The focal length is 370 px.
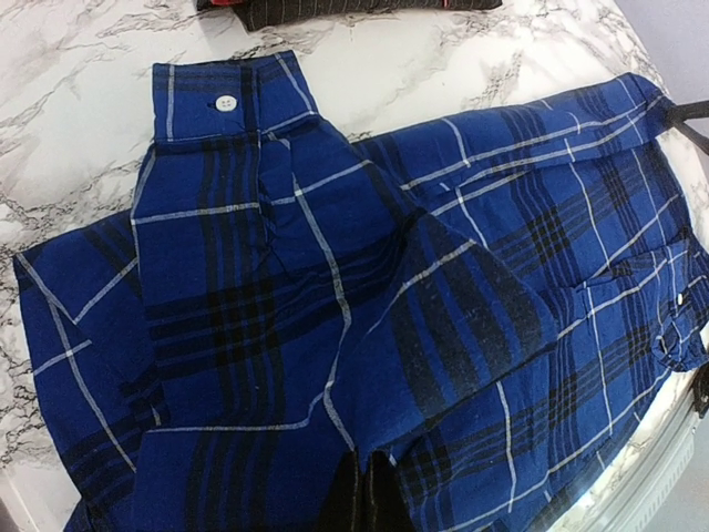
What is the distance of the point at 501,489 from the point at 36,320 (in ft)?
0.970

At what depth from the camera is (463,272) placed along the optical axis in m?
0.153

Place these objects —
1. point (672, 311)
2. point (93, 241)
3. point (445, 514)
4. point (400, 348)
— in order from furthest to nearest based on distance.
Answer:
point (672, 311) → point (445, 514) → point (93, 241) → point (400, 348)

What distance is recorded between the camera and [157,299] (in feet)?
0.545

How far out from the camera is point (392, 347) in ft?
0.453

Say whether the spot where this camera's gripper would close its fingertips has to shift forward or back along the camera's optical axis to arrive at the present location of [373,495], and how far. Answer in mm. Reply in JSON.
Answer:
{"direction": "back", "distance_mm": 23}

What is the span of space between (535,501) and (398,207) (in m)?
0.240

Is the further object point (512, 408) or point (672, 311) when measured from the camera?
point (672, 311)

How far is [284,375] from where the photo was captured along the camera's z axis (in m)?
0.183

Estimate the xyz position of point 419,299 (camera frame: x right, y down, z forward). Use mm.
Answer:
(23, 11, 149)

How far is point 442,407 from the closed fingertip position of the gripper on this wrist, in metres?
0.042

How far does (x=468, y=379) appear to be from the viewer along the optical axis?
12.9 cm

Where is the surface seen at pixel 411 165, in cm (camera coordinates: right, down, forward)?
(3.0, -6.5, 21.9)

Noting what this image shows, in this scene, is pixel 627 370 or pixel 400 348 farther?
pixel 627 370

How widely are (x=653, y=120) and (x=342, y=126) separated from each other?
1.104 feet

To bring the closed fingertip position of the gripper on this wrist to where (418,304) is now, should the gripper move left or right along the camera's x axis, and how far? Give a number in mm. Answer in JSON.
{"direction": "right", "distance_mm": 22}

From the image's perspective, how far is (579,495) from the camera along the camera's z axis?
0.244 metres

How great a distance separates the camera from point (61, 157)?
17.0 cm

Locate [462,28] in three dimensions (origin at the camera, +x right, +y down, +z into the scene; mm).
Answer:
(89, -217, 274)

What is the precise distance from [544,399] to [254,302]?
0.655 ft

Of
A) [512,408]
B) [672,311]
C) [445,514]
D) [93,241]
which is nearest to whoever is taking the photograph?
[93,241]

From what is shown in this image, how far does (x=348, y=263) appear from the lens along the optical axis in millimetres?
197

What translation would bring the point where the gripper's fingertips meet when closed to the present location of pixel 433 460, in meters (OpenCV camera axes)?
(0.041, 0.055, 0.103)

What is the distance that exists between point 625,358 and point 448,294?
25.0 centimetres

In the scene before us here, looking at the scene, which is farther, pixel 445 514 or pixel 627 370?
pixel 627 370

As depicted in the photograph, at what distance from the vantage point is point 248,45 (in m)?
0.214

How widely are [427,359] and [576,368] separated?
18.6 centimetres
